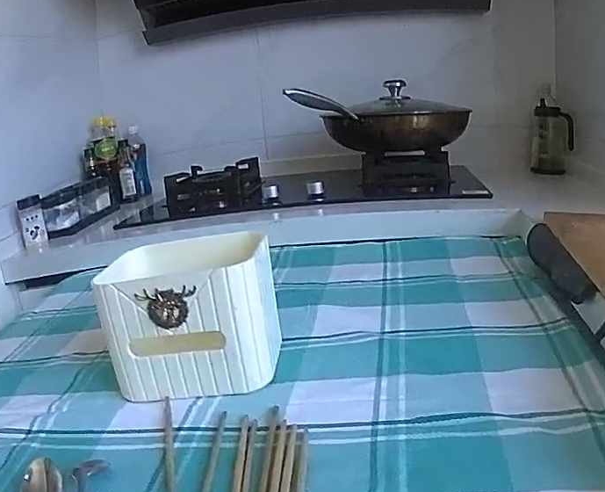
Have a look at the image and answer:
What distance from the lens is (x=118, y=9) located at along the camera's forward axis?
1428 millimetres

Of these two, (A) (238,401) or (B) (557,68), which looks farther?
(B) (557,68)

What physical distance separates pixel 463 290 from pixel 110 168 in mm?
1074

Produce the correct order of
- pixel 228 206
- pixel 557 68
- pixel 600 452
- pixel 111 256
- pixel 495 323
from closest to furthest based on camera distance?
pixel 600 452 → pixel 495 323 → pixel 111 256 → pixel 228 206 → pixel 557 68

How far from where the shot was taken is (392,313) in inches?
24.75

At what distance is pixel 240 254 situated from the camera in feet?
1.892

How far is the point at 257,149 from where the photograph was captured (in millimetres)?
1489

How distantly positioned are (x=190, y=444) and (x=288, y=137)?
3.756 ft

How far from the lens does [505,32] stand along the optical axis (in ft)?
4.244

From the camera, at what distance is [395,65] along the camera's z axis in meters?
1.370

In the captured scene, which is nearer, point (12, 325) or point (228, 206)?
point (12, 325)

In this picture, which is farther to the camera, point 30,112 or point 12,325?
point 30,112

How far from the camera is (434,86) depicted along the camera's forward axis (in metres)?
1.366

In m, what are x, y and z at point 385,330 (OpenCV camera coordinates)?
(0.090, 0.092, 0.581)

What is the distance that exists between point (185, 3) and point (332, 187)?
65.4 centimetres

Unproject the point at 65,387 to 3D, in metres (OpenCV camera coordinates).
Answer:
(-0.271, 0.141, 0.553)

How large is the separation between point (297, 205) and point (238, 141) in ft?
1.811

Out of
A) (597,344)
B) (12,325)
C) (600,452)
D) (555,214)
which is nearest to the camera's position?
(600,452)

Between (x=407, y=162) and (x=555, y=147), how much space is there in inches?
16.48

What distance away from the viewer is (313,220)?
3.004 ft

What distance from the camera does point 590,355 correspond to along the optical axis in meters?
0.456

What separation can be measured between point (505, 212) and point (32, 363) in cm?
74.7

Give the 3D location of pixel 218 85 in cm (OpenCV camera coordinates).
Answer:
(-24.1, -45.4, 145.6)
